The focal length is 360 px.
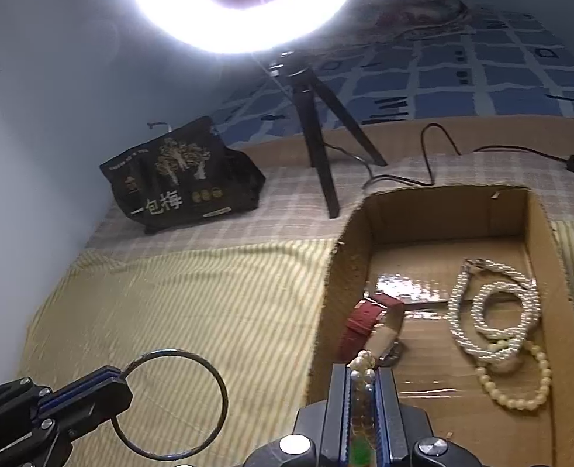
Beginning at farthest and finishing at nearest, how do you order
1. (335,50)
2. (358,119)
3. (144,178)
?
(335,50), (358,119), (144,178)

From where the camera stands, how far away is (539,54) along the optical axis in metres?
0.662

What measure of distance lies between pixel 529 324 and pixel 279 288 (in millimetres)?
247

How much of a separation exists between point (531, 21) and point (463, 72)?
62.9 cm

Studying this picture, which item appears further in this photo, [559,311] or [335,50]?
[335,50]

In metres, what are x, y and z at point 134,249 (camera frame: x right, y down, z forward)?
(-0.260, 0.019, 0.573)

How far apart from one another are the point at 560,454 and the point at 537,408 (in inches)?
1.60

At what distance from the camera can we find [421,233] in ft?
1.093

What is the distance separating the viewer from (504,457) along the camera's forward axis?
0.172 m

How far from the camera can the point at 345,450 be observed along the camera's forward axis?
2.81 inches

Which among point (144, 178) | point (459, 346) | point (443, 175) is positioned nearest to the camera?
point (459, 346)

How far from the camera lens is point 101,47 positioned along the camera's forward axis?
68.8 centimetres

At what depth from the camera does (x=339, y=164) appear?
51.2 cm

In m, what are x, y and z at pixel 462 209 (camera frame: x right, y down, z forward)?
(0.160, -0.025, 0.305)

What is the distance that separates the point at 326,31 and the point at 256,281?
3.100 feet

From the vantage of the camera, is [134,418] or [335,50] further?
[335,50]

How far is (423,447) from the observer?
68 mm

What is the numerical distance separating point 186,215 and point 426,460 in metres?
0.515

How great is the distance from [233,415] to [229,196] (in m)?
0.299

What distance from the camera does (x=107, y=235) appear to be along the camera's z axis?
26.04 inches

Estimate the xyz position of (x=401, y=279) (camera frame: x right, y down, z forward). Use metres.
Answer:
(0.105, 0.041, 0.316)

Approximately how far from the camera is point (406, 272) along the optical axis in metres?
0.319

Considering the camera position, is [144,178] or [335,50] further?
[335,50]
